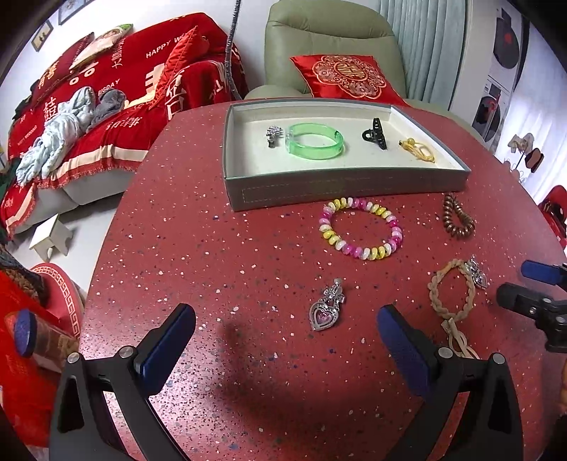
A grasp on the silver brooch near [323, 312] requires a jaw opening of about 1.6 centimeters.
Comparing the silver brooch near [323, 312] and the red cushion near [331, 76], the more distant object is the red cushion.
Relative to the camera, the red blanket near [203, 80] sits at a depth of 54.0 centimeters.
